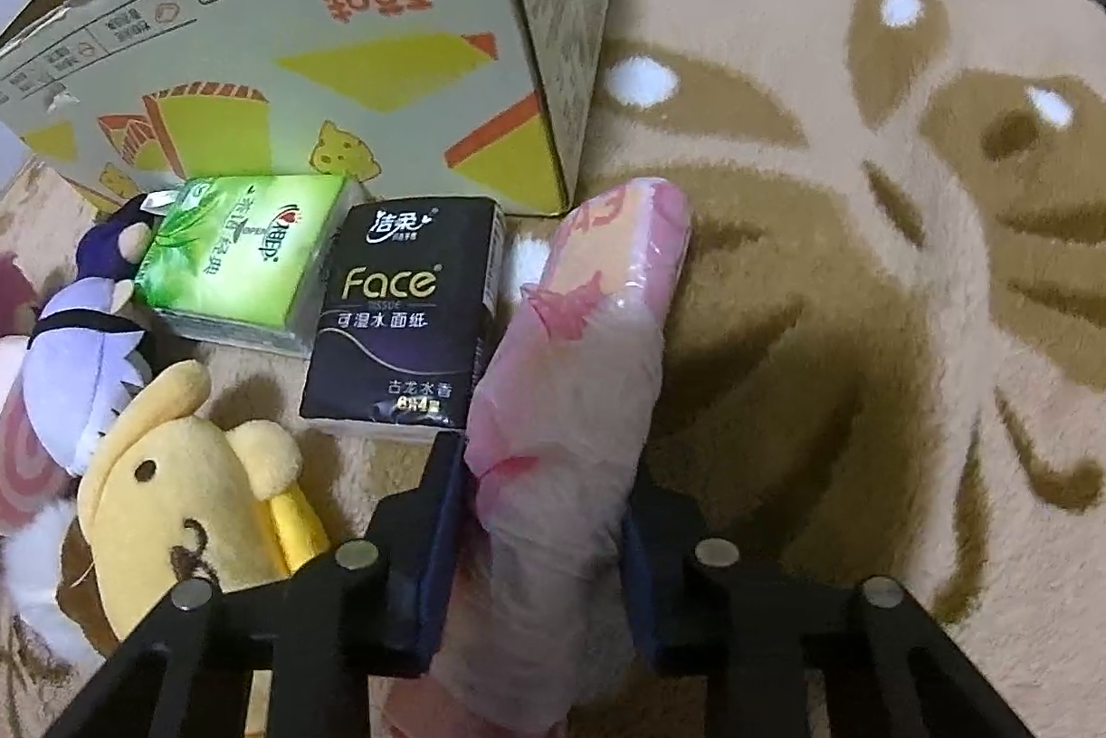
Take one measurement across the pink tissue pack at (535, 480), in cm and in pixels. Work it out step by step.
True size ≈ 3.2 cm
Edges: (465, 460), (627, 506)
Size in pixels = √((627 - 465)² + (506 - 460)²) = 168 px
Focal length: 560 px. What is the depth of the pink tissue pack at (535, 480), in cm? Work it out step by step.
Depth = focal length · true size / size in pixels = 560 · 3.2 / 168 = 10.7 cm
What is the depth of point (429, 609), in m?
0.07
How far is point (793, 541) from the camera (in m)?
0.11
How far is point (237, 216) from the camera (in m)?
0.15
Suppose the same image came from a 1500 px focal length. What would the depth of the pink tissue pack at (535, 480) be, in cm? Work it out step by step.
Depth = focal length · true size / size in pixels = 1500 · 3.2 / 168 = 28.6 cm
